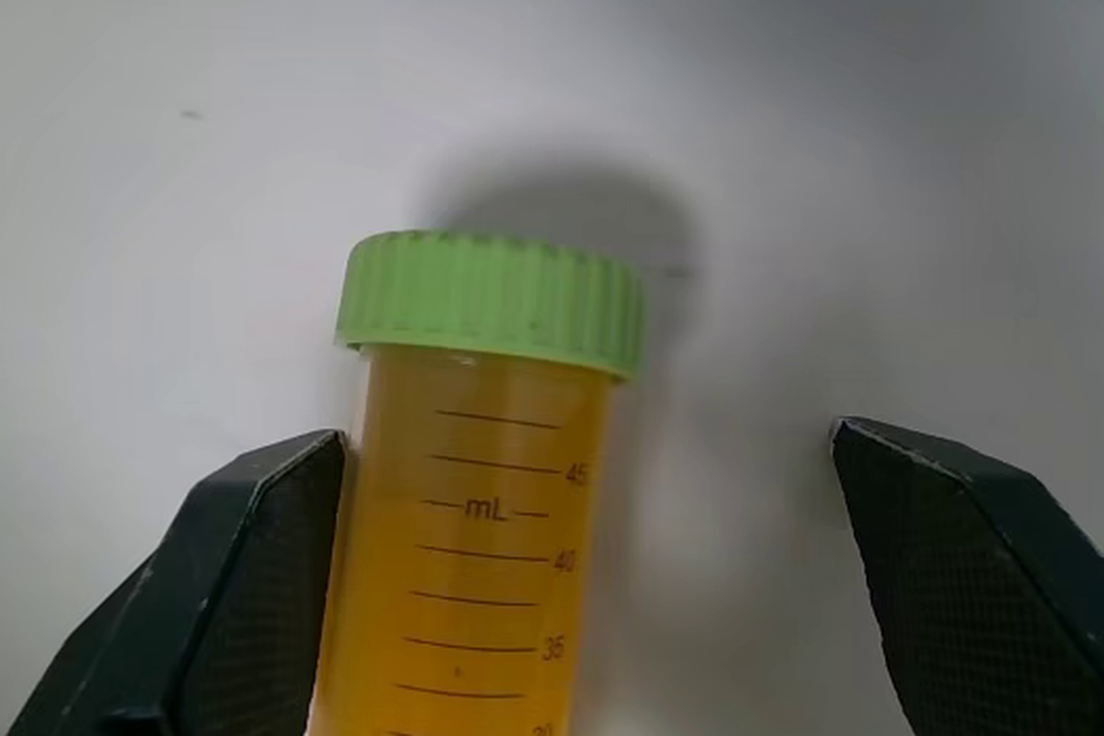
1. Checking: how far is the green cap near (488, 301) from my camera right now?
9.0cm
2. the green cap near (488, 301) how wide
1.3cm
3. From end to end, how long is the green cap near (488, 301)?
3.6cm
